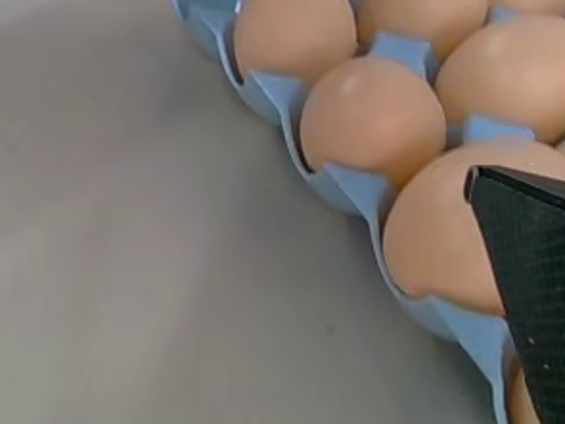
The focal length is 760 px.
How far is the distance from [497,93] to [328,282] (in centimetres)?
7.5

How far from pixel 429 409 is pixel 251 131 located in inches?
4.48

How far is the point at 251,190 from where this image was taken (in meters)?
0.246

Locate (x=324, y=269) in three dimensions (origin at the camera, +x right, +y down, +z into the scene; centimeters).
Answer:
(1.1, 1.6, 22.6)

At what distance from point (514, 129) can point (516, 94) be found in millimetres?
12

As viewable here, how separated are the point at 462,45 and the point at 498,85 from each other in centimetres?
2.2

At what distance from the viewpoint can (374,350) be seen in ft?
0.680

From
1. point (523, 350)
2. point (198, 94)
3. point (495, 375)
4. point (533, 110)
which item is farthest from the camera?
point (198, 94)

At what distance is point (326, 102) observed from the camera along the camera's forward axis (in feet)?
0.701

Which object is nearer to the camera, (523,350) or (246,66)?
(523,350)

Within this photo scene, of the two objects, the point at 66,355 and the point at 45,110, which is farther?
the point at 45,110

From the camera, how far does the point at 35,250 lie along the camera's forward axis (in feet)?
0.704

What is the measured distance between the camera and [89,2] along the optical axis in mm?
314

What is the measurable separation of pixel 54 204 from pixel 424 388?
118 mm

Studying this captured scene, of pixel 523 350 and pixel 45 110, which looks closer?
pixel 523 350

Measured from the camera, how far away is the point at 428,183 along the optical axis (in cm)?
19.3

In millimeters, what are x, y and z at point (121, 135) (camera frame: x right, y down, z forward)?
(-56, -27, 257)

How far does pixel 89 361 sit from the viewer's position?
0.192 meters

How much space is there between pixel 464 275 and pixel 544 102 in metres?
0.072

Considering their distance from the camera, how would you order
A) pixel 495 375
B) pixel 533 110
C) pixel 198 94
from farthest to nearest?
1. pixel 198 94
2. pixel 533 110
3. pixel 495 375

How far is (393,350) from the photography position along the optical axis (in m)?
0.208

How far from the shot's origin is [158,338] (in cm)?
20.0

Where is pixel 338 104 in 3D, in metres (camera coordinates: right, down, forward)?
(0.015, -0.030, 0.212)
